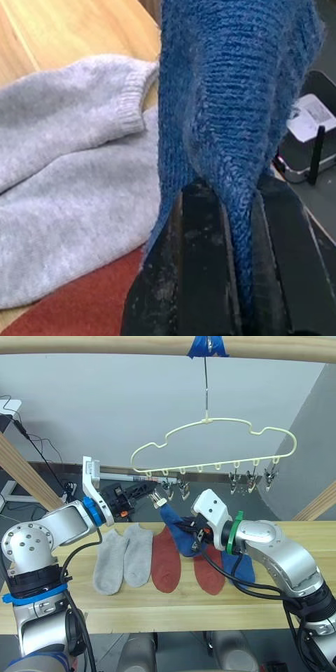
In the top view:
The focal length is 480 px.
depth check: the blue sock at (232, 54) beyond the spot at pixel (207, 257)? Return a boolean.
True
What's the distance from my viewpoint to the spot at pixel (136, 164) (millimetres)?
296 millimetres.
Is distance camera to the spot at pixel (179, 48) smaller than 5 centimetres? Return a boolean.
False
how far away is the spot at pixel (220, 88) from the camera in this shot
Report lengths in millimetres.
91 millimetres.
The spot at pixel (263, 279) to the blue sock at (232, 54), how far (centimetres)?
4.6 centimetres.
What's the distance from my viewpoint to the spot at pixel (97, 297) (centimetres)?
25.7 centimetres.
